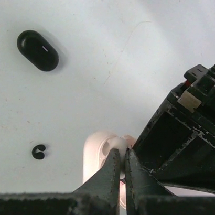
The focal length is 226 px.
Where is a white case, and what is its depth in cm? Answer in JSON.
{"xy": [95, 152], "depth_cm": 15.4}
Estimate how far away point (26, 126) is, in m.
0.38
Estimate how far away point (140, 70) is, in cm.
48.8
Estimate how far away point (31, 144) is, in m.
0.39
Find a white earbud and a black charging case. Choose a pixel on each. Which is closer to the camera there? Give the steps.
White earbud: at (118, 142), depth: about 14.9 cm
Black charging case: at (37, 50), depth: about 32.3 cm
Depths: 14.9 < 32.3
Answer: white earbud
